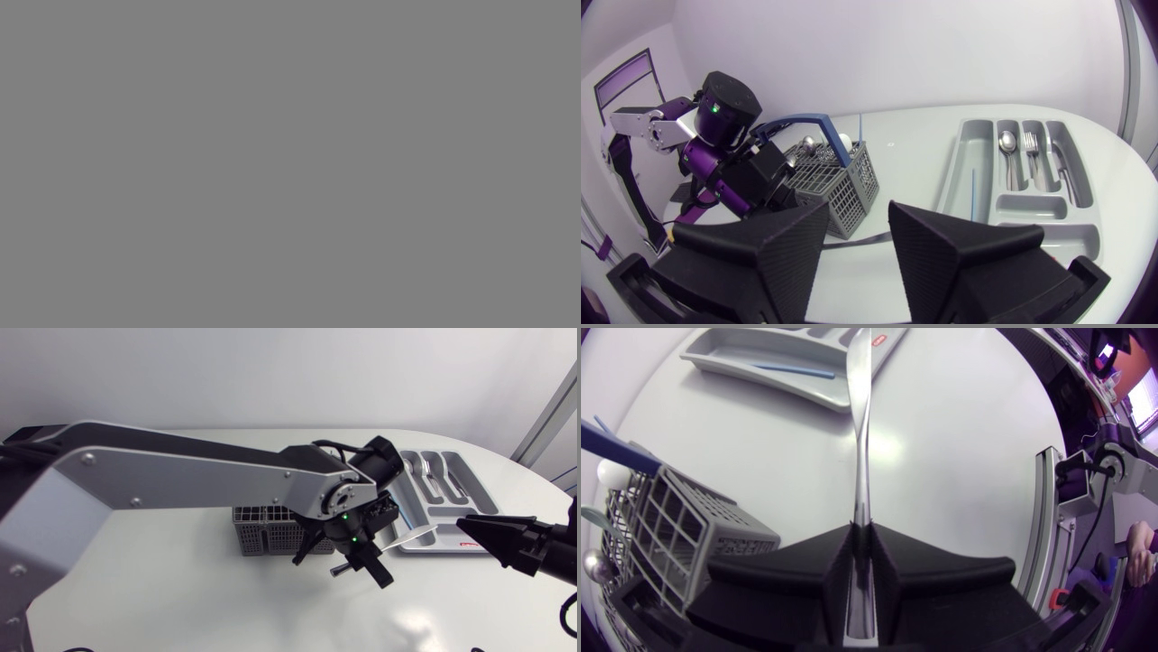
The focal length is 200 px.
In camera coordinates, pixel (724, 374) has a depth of 25.2 cm.
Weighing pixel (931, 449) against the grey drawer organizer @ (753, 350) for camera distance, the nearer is pixel (931, 449).
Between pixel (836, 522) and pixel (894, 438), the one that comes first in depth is pixel (836, 522).
